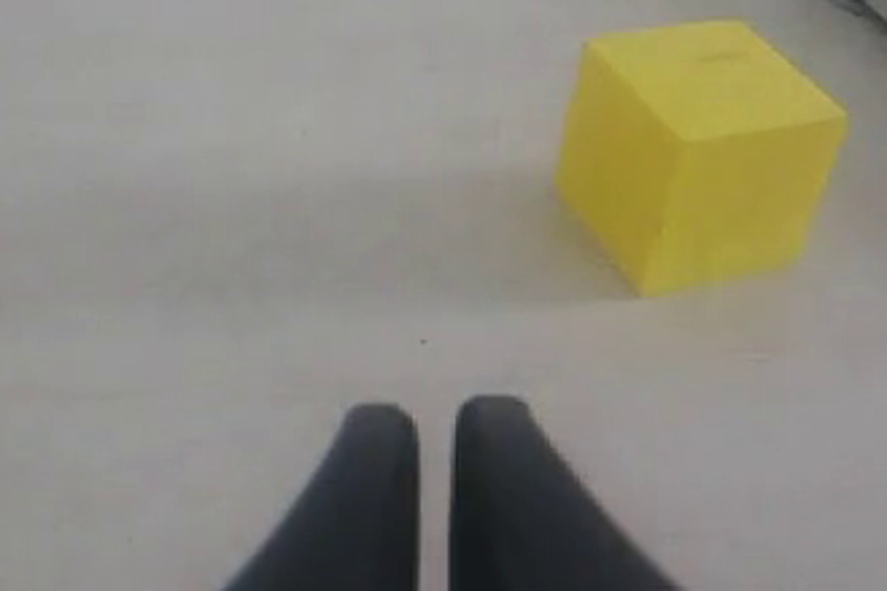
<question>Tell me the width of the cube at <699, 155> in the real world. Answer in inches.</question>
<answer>3.6 inches</answer>
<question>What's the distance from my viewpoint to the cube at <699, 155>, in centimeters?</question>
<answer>37.4 centimeters</answer>
